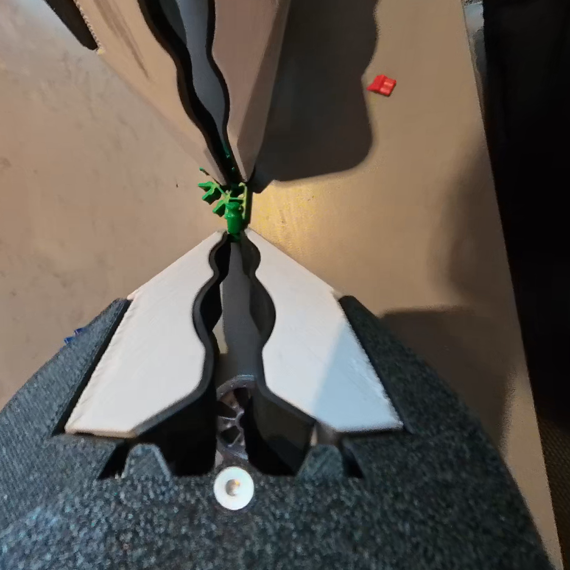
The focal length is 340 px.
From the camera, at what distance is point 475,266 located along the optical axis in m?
0.142

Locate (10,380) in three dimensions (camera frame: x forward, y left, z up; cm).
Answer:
(17.7, 15.8, -5.4)

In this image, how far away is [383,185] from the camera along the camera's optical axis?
145 mm

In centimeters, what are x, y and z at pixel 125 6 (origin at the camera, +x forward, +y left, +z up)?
(8.9, 4.7, 8.1)

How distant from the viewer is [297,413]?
0.224 feet

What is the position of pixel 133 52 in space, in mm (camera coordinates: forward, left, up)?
(98, 48, 73)

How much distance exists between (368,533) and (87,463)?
0.045 m

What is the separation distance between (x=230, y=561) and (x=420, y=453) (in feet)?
0.120

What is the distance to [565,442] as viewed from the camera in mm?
207

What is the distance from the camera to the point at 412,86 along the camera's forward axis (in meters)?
0.142

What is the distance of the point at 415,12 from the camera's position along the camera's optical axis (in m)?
0.140

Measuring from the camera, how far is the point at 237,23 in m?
0.095

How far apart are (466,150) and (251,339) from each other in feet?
0.379

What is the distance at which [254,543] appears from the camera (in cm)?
4.7

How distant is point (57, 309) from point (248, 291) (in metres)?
0.108

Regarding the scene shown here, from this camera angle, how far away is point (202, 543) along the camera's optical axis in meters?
0.046
